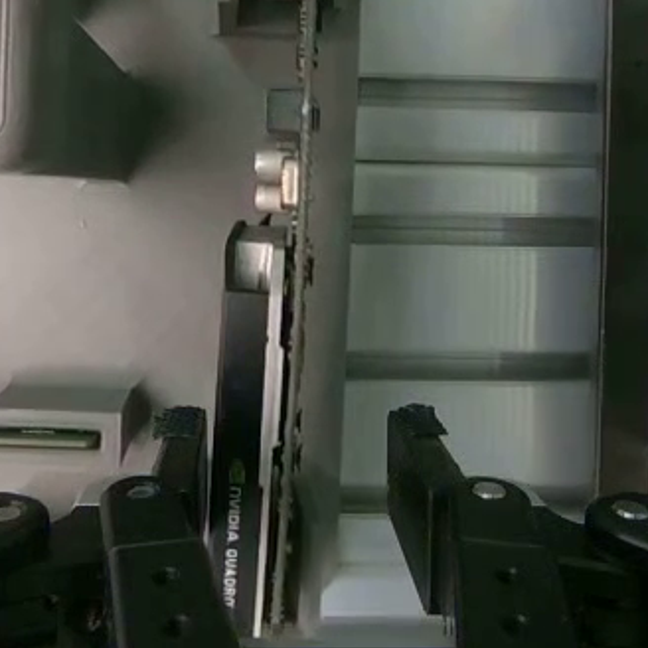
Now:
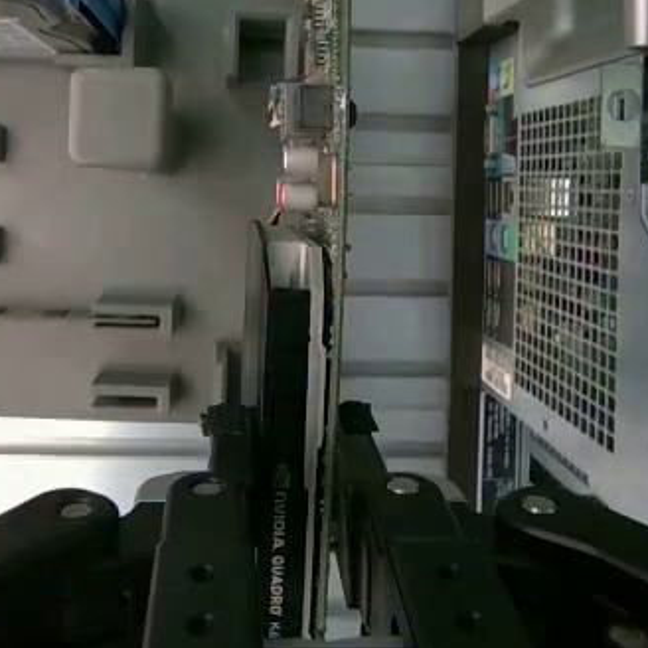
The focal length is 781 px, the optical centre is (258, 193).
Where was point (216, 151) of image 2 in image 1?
[202, 141]
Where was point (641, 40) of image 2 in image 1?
out of view
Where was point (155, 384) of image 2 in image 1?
hidden
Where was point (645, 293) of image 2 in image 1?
out of view
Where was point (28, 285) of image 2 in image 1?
out of view
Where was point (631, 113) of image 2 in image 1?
out of view
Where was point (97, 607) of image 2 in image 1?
on the gripper
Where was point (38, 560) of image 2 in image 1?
on the gripper
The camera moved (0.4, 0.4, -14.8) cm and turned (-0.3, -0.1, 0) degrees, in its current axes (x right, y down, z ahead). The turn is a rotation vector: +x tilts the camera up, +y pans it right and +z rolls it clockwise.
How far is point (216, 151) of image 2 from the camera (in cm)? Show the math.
Same point in image 1: (202, 141)
Lens distortion: small
Without the rotation = (202, 141) rotated by (0.3, 0.1, 0) degrees = (203, 137)
Disparity in y = 137 - 151 = -14 px
Pixels from centre = 137 - 193 = -56 px
Depth = (focal length * move down - pixels from centre * move ahead) / disparity = (781 * 0.4 - (-56) * (-14.8)) / (-14) = (312.4 - 828.8) / (-14) = -516.4 / (-14) = 36.9 cm
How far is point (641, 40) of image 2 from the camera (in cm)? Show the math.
Same point in image 1: out of view, so can't triangulate
Depth by eye ~ 21.5 cm
